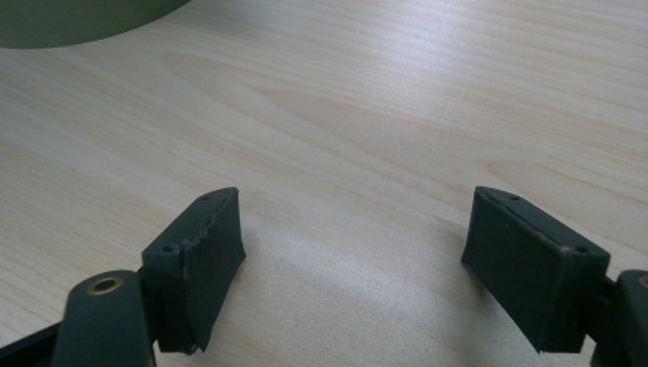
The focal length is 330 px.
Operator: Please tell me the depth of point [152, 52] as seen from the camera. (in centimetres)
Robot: 15
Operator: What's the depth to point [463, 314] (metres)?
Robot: 0.10
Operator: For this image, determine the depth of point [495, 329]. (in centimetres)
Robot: 9
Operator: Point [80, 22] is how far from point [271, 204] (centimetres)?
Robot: 13
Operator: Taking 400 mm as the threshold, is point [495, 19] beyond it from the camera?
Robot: no
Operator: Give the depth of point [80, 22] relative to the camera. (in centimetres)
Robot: 15
